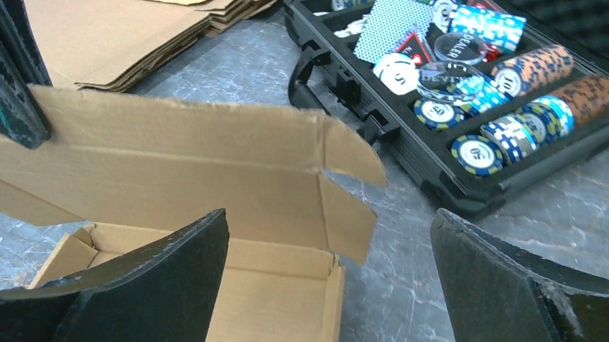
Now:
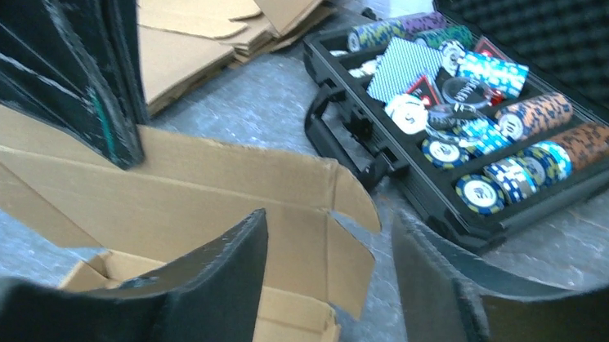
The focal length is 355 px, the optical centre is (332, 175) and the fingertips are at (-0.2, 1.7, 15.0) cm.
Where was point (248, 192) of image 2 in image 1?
[225, 157]
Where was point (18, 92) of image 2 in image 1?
out of view
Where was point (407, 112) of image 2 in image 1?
[397, 72]
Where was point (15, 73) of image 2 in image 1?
out of view
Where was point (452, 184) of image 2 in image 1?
[447, 146]
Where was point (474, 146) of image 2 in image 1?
[469, 104]
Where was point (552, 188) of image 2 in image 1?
[553, 145]
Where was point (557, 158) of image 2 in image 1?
[559, 113]
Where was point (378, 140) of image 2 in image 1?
[366, 103]
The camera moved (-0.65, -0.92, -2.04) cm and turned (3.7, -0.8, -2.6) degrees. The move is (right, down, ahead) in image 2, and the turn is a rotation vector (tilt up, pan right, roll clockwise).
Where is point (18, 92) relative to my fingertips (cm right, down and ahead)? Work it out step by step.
In image 1: out of view, so can't triangulate
Depth by eye ~ 13.5 cm
Right of the camera ~ -12.1 cm
Down from the camera ~ -3.2 cm
Offset = (right, down, depth) - fingertips = (-12.1, -3.2, 13.5) - (-0.2, 1.7, 15.0) = (-11.9, -4.9, -1.5) cm
Would closing now pinch that exact spot? no
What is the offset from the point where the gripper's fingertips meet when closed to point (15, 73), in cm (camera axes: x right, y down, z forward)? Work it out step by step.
In image 1: out of view, so can't triangulate
Depth by eye ~ 13.1 cm
Right of the camera = (x - centre x) * depth / focal length = (15 - 332) * 13.1 / 355 = -11.7 cm
Down from the camera = (y - centre y) * depth / focal length = (73 - 175) * 13.1 / 355 = -3.8 cm
Offset = (right, down, depth) - fingertips = (-11.7, -3.8, 13.1) - (-0.2, 1.7, 15.0) = (-11.5, -5.5, -1.9) cm
Would closing now pinch that exact spot? no
